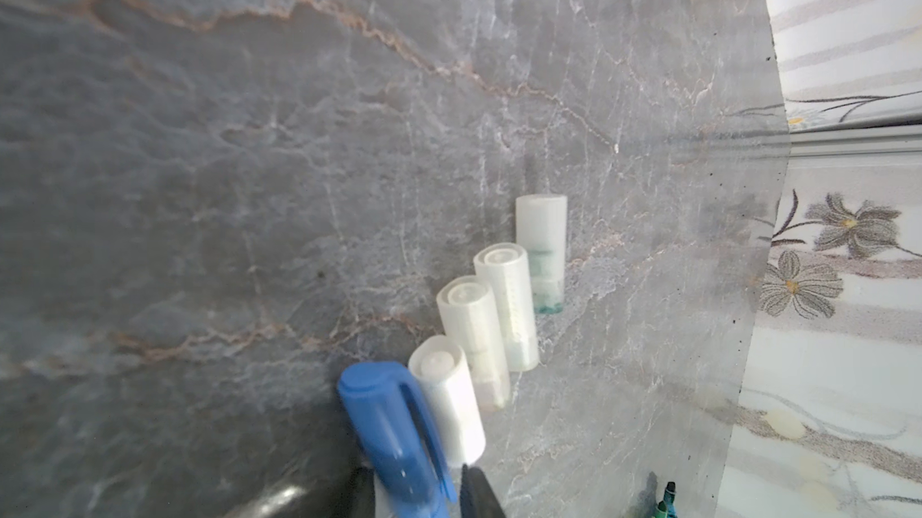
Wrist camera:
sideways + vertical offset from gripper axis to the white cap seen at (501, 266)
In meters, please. right by 0.026 meters, up by 0.041 meters
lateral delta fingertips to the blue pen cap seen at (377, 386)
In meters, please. left by 0.007 meters
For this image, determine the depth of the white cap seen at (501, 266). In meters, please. 0.106 meters
